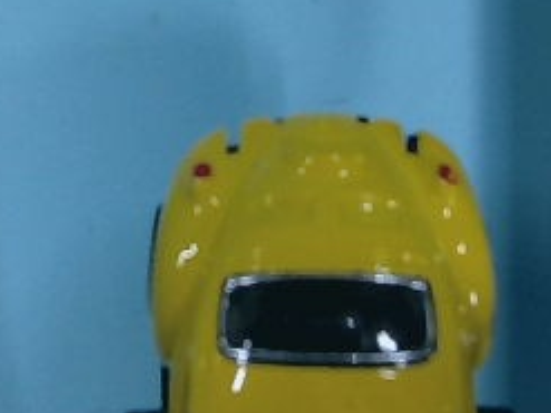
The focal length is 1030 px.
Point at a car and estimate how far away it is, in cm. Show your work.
Pixel: (326, 291)
Opposite edges: (166, 372), (474, 372)
Size in the image = 474 − 166 = 308 px
True size ≈ 3.8 cm
Distance from the camera = focal length × true size / size in the image = 1030 × 3.8 / 308 = 12.7 cm
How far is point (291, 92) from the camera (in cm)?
18.7
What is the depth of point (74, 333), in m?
0.199
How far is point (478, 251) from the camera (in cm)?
13.0
